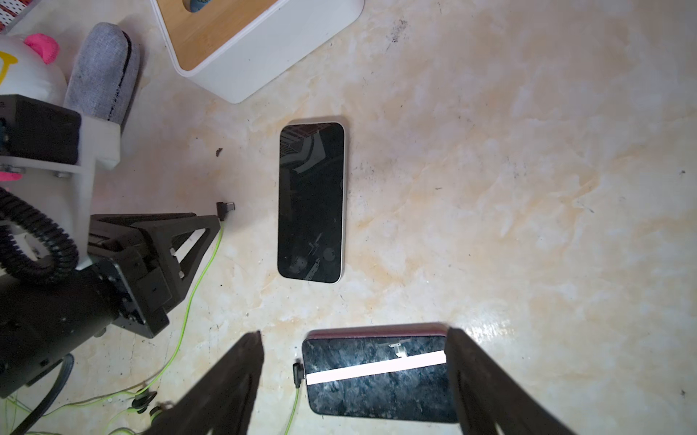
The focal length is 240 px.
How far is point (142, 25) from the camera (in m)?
0.32
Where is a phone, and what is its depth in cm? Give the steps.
Pixel: (313, 142)
Edges: (278, 201), (345, 202)
Size in the image = sqrt((345 - 278)**2 + (202 - 201)**2) = 67 px
Physical size ~ 7.2 cm
Distance from the camera = focal length * physical size / size in the image = 240 * 7.2 / 67 = 25.8 cm
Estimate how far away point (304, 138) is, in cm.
24.8
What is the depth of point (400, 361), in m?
0.23
